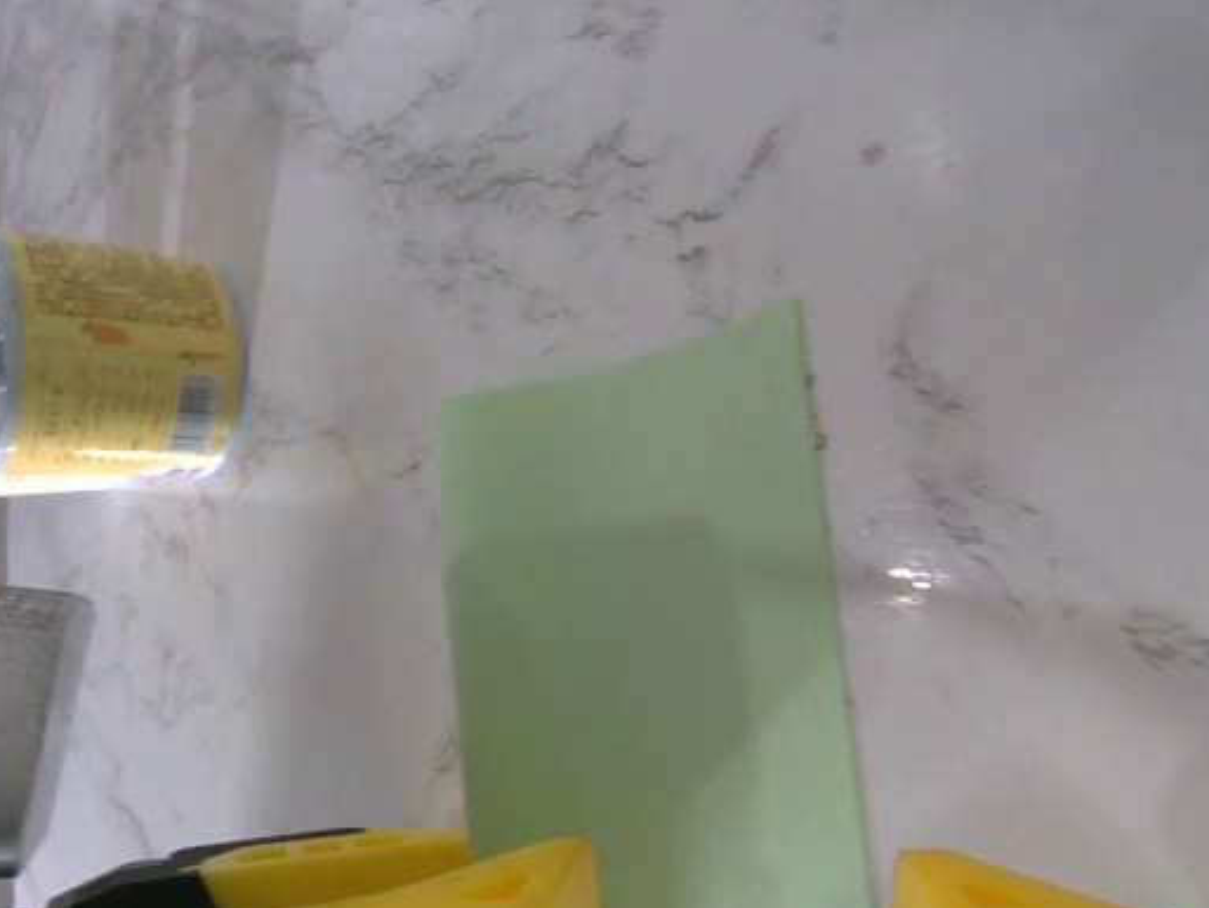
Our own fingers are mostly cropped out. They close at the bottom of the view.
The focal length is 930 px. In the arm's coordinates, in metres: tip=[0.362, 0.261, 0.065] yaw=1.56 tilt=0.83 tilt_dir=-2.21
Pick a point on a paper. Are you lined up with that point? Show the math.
Paper: at (639, 590)
Spot straight below the gripper: (988, 793)
Error right in the picture ≈ -0.072 m
Error up in the picture ≈ 0.026 m
Picture right, in the arm's axes = (cos(yaw), sin(yaw)) = (cos(1.56), sin(1.56)) = (0.011, 1.000)
Picture up, in the arm's axes = (-sin(yaw), cos(yaw)) = (-1.000, 0.011)
Move = error right × picture right + error up × picture up = -0.072 × (0.011, 1.000) + 0.026 × (-1.000, 0.011) = (-0.027, -0.072) m
New position = tip + move = (0.362, 0.261) + (-0.027, -0.072) = (0.335, 0.189) m
Length of the move = √((-0.027)² + (-0.072)²) = 0.077 m
Lined up (within 0.02 m)? 0.077 ≥ 0.02, so no
